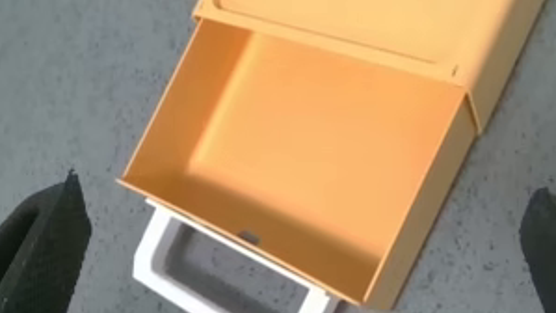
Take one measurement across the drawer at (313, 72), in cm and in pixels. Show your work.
Actual size ≈ 20.4 cm
Endpoints: (194, 16), (470, 146)
Size in the image = √((470 - 194)² + (146 - 16)²) = 305 px
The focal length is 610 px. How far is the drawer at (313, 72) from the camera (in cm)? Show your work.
Depth = focal length · actual size / size in the image = 610 · 20.4 / 305 = 40.8 cm
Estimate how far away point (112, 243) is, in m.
0.493
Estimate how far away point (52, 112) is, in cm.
56.1
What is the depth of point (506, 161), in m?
0.370
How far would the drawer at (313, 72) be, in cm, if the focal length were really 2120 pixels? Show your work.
Depth = focal length · actual size / size in the image = 2120 · 20.4 / 305 = 141.8 cm
